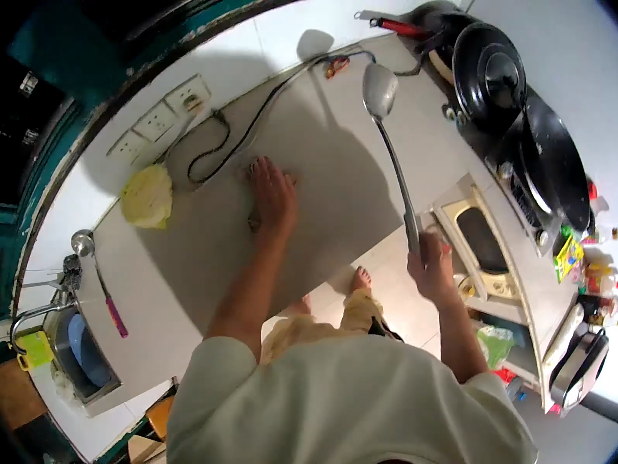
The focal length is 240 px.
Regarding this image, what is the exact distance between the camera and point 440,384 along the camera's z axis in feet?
0.69

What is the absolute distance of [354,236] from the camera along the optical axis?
0.48m

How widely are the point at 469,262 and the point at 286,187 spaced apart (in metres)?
0.93

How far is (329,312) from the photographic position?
3.945 ft

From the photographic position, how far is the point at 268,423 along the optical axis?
0.16 m

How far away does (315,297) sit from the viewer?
1.25 meters

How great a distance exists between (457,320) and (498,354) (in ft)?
3.42

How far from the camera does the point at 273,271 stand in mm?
415

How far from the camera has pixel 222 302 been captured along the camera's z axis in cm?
34.1

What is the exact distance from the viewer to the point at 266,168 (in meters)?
0.47

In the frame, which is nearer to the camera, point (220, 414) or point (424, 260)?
point (220, 414)

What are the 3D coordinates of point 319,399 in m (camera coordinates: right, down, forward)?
(0.009, 0.169, 0.197)

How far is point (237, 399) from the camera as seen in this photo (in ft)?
0.59

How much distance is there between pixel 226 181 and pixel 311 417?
45.5cm

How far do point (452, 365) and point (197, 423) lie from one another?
413mm

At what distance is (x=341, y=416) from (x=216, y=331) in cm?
22.0

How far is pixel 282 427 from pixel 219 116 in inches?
24.14

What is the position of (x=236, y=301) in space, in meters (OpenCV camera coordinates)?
(-0.109, 0.104, 0.337)

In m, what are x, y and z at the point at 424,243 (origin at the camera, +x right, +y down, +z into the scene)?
(0.187, 0.018, 0.351)
